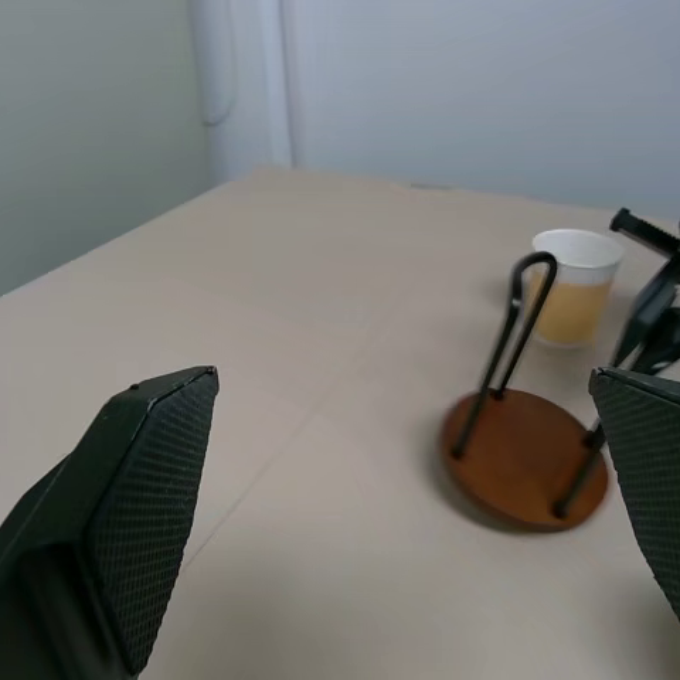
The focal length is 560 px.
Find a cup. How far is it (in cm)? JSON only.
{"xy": [590, 255], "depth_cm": 44.4}
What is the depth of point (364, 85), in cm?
88.3
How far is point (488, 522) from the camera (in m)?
0.314
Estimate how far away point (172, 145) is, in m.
0.921
